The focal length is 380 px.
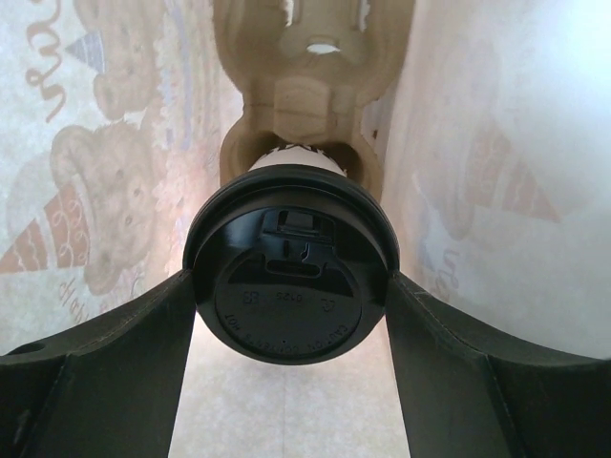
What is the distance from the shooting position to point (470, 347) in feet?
0.246

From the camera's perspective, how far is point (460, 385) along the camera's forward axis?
76mm

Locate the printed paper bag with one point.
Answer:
(496, 191)

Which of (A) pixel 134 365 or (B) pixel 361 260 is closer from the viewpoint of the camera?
(A) pixel 134 365

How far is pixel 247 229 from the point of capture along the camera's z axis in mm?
124

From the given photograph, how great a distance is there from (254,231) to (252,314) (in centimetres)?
3.5

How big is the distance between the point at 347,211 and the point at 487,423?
0.254 ft

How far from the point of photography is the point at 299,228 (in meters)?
0.125

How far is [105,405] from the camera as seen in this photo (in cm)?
7.8

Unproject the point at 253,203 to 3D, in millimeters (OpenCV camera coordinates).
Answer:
(-18, -10, 124)

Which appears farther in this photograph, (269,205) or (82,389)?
(269,205)

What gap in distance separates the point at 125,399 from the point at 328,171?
0.300 ft

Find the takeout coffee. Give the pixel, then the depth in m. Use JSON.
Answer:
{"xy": [286, 305], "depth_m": 0.138}

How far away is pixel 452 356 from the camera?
80mm

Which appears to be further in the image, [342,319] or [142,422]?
[342,319]

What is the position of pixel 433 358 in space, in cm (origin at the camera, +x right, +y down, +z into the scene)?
(3.1, 3.1, 9.2)

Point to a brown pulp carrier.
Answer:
[305,95]

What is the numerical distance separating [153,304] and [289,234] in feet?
0.154

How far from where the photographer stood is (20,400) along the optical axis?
0.183 feet

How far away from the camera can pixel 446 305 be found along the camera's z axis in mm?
105
